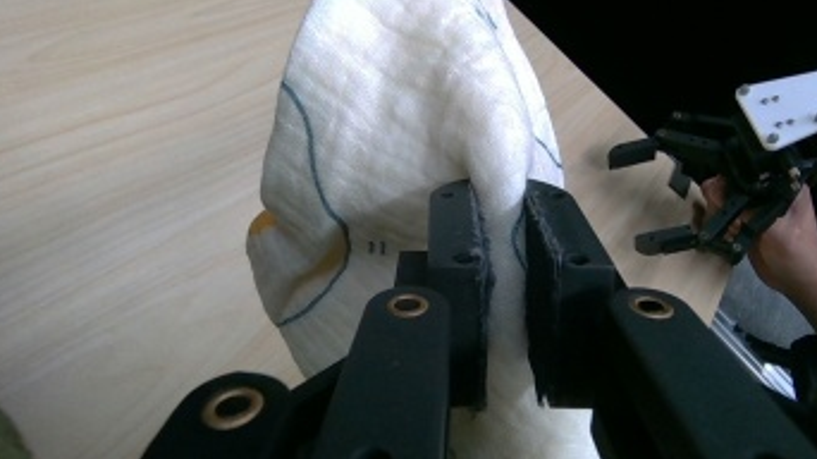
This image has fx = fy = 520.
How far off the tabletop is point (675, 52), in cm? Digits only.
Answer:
3
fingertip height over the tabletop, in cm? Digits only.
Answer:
19
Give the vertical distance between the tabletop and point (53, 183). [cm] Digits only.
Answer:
0
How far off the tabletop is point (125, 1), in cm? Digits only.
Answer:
0
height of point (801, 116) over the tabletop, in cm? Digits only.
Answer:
15
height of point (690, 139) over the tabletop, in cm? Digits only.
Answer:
7
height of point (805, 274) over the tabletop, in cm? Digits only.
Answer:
7
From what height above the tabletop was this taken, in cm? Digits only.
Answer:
27
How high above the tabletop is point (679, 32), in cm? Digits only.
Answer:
5
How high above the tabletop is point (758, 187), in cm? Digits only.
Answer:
9
